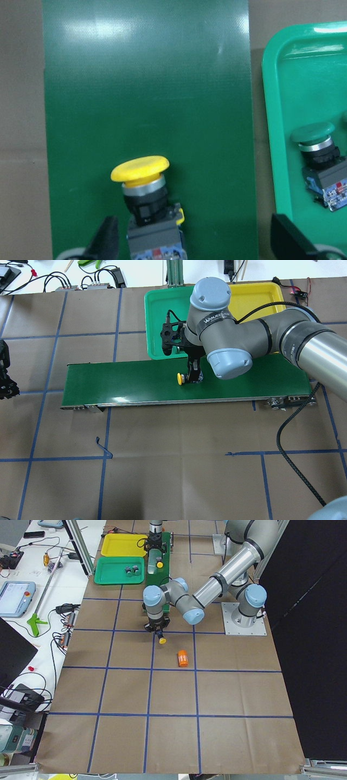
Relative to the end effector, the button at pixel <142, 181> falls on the left.
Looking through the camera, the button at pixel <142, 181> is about 15.7 cm away.
